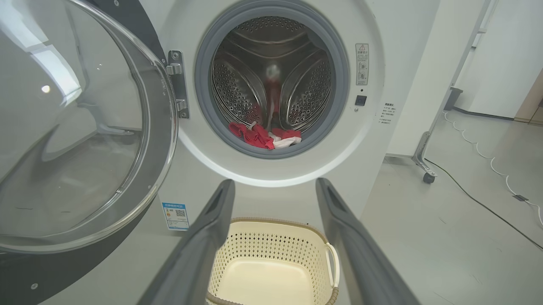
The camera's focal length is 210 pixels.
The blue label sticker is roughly 6 cm across.
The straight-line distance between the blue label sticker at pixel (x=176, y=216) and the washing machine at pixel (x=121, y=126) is 35 cm.
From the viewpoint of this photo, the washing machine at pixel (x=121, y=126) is 29 cm away.
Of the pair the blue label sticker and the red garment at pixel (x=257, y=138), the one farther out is the blue label sticker.
